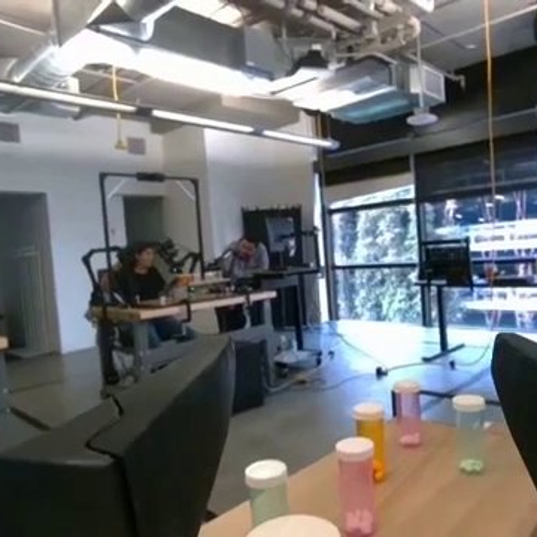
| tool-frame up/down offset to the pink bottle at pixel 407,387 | Down: 8.5 inches. |
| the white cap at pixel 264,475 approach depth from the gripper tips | 5.6 inches. |
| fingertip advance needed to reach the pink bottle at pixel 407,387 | 12.5 inches. |
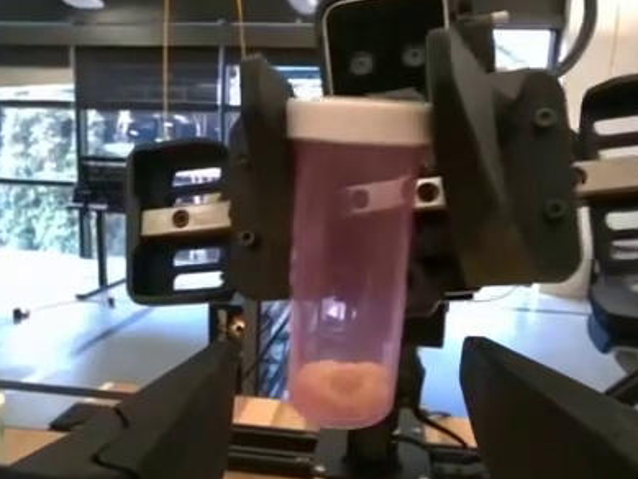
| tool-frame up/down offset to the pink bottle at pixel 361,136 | Up: 1.8 inches. |
